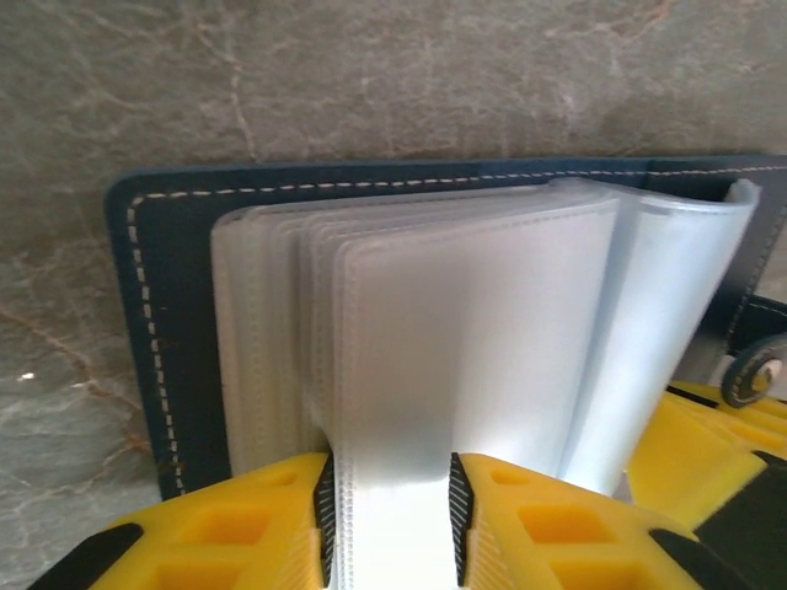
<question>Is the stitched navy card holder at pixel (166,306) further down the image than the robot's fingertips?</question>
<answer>nope</answer>
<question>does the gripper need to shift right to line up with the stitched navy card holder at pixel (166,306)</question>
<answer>nope</answer>
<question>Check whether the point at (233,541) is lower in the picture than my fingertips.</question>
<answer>yep</answer>
